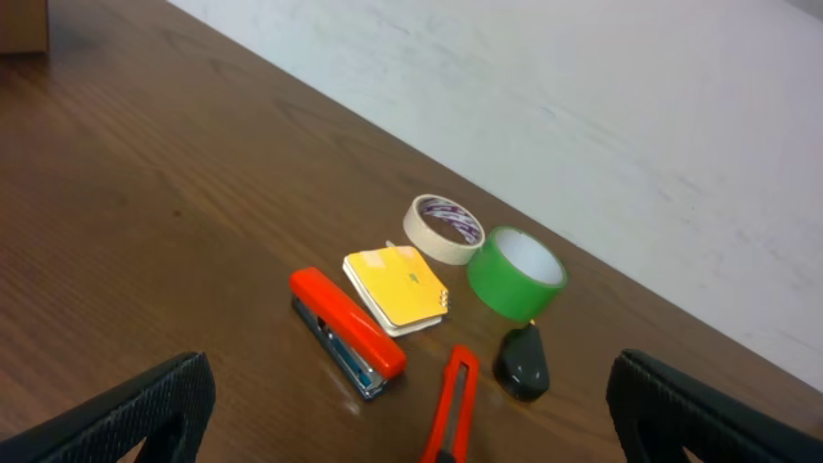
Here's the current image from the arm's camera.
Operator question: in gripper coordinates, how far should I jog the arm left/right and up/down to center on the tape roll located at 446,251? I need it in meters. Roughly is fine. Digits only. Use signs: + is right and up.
(0.04, -0.13)
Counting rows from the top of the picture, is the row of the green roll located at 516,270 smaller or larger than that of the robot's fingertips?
Smaller
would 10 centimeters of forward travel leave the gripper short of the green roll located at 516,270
Yes
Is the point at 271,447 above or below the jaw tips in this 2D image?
Below
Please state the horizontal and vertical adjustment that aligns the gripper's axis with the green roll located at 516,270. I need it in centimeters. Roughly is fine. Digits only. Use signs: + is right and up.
(10, -12)
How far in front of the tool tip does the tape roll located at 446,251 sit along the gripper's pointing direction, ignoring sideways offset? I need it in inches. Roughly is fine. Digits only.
12
